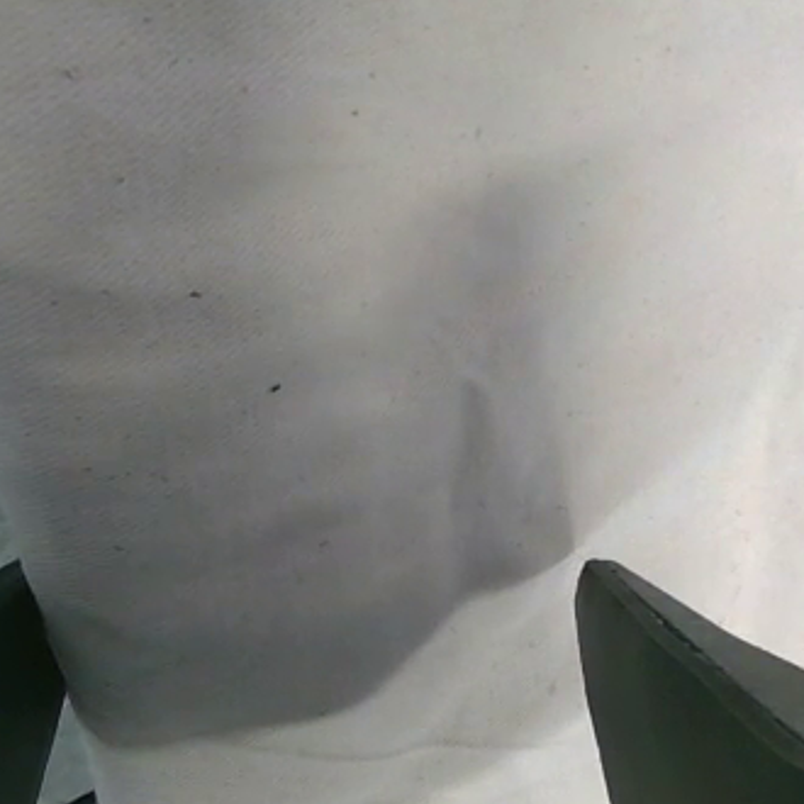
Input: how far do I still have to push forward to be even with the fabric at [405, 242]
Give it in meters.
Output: 0.022 m.
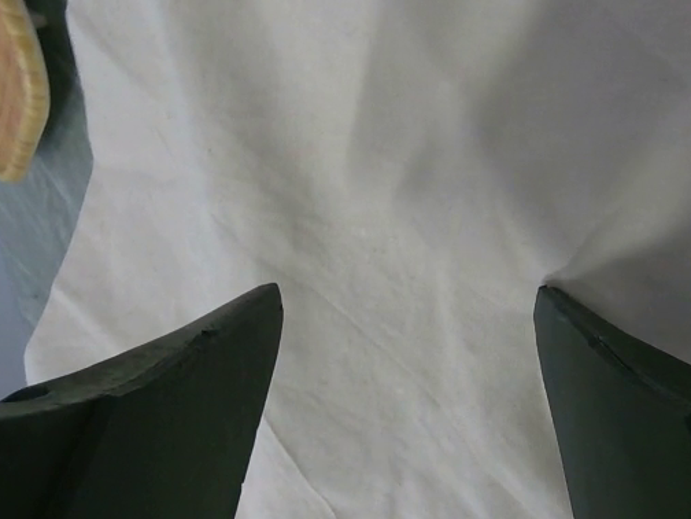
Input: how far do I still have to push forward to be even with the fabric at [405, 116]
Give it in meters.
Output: 0.040 m.
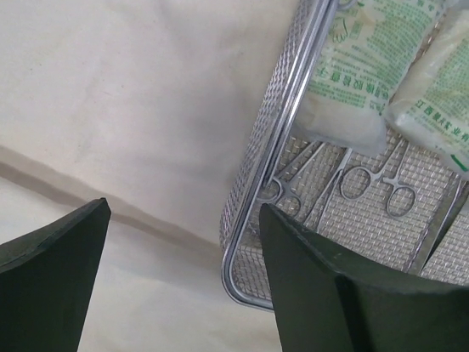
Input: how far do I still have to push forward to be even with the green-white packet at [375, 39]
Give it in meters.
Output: 0.124 m.
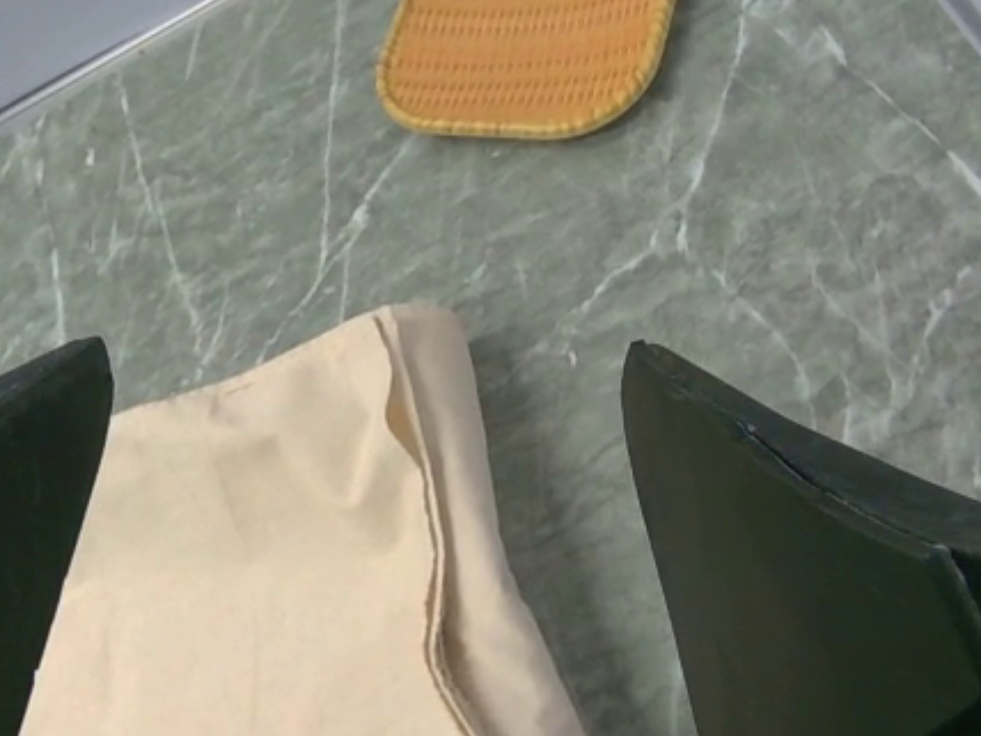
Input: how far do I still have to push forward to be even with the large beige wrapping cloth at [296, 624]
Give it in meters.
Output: 0.063 m.
